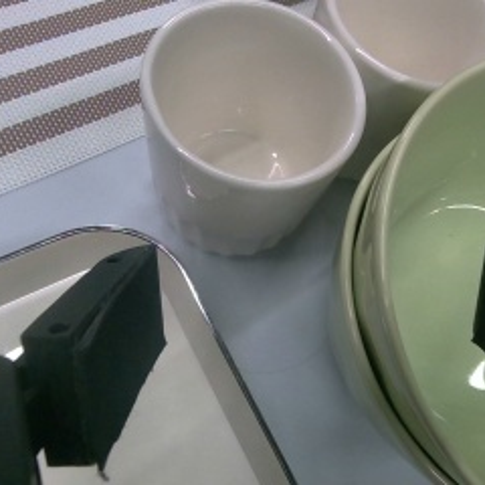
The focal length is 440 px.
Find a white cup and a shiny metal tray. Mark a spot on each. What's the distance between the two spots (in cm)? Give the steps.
White cup: at (251, 85), depth ≈ 15.7 cm
Shiny metal tray: at (195, 439), depth ≈ 14.4 cm
Difference across the image ≈ 12.2 cm
Depth difference = 15.7 − 14.4 = 1.3 cm
Straight-line distance = √(difference across the image² + depth difference²) = √(12.2² + 1.3²) = 12.3 cm
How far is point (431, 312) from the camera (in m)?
0.15
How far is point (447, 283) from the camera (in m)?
0.15
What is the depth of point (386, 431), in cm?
10.8
